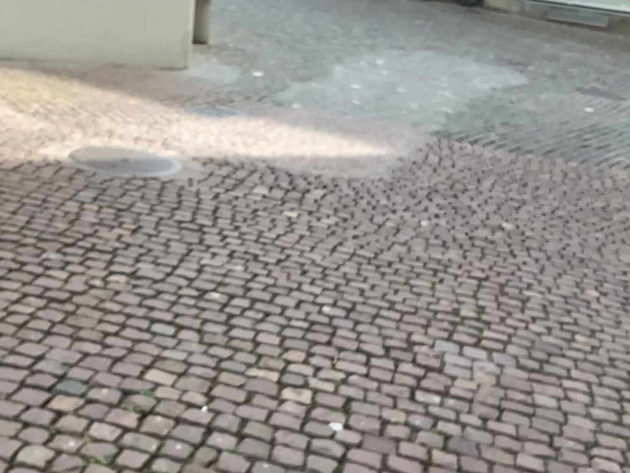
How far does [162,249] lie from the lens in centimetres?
461

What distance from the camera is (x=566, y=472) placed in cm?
309

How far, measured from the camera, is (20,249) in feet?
14.1

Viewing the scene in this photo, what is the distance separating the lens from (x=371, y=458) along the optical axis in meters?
2.94

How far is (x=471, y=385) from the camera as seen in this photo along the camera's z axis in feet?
11.9

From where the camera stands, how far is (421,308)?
4.37 m

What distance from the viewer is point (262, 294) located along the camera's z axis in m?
4.20

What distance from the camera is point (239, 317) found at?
3899mm

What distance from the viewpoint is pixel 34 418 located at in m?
2.81
